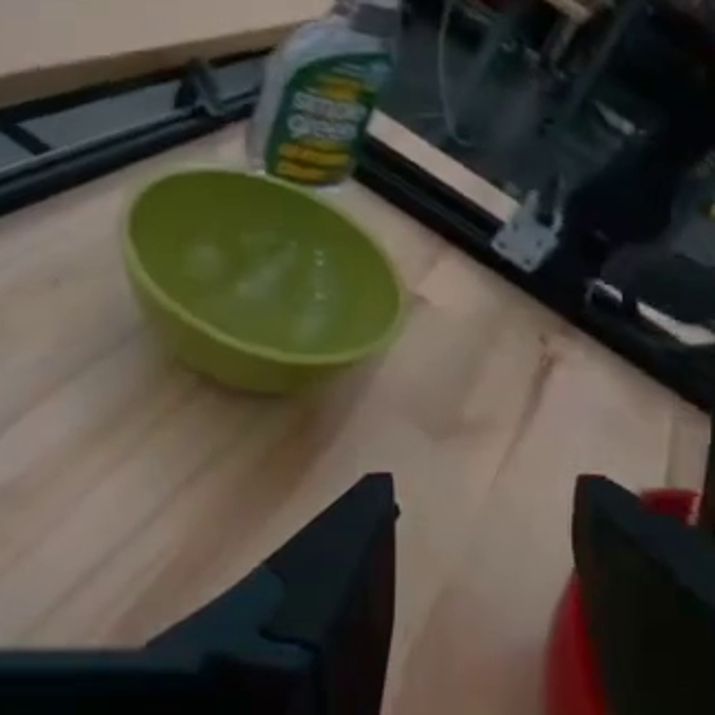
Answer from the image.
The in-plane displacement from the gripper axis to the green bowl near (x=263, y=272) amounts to 0.137 m left and 0.042 m down.
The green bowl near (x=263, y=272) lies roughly 0.449 m from the fingertips.
